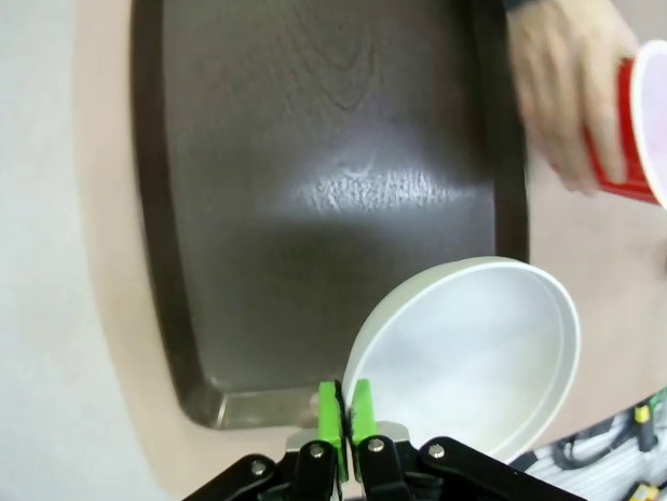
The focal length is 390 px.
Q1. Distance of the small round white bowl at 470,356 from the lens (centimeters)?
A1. 16.3 centimeters

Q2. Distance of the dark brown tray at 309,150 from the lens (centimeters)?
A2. 27.5 centimeters

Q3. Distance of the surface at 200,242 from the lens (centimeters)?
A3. 27.1 centimeters

